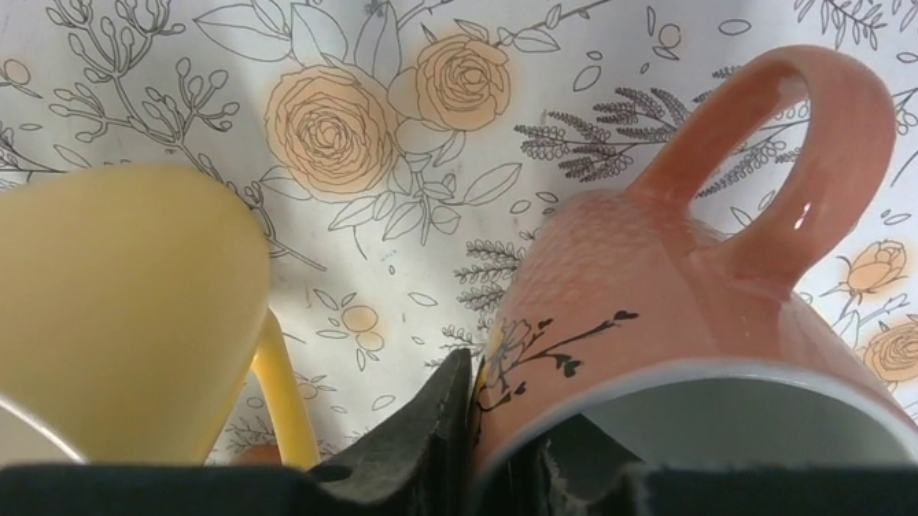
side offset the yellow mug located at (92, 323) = left: 7 cm
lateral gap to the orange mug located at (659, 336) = right: 3 cm
